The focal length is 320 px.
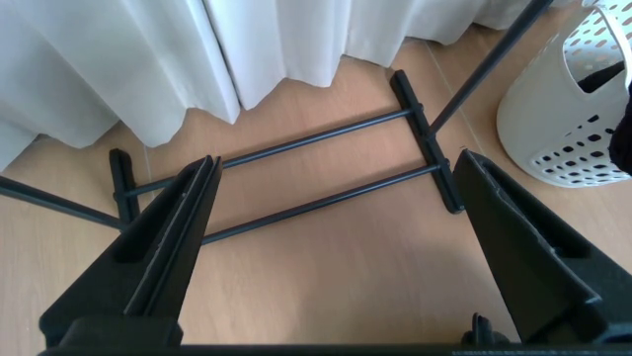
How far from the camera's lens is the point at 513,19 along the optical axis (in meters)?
0.907

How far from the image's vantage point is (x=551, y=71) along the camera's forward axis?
62.0 cm

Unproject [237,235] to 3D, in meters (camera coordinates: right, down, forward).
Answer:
(-0.180, 0.136, 0.772)

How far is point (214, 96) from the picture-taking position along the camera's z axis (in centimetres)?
75.2

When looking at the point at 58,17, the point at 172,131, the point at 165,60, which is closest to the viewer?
the point at 58,17

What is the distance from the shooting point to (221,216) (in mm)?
786

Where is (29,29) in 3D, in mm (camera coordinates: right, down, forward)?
(-462, -243, 522)

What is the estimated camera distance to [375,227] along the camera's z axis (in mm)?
780

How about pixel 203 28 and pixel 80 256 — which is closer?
pixel 203 28

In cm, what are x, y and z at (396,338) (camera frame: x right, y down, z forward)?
(18.0, 34.5, 69.5)

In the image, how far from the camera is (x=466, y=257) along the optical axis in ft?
2.483

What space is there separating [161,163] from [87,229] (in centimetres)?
23.1

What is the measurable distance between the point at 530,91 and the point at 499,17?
0.337 metres

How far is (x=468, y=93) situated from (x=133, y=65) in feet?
2.159

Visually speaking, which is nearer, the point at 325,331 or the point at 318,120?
the point at 325,331

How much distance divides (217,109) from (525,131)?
2.411 feet

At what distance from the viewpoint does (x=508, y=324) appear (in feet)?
2.317

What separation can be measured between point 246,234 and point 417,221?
0.414 m

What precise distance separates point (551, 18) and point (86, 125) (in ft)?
4.448

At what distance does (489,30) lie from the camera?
0.980 metres

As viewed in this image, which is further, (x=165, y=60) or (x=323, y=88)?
(x=323, y=88)

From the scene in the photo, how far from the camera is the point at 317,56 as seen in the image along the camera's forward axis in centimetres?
76.1

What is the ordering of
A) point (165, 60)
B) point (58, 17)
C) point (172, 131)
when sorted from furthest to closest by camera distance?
point (172, 131)
point (165, 60)
point (58, 17)
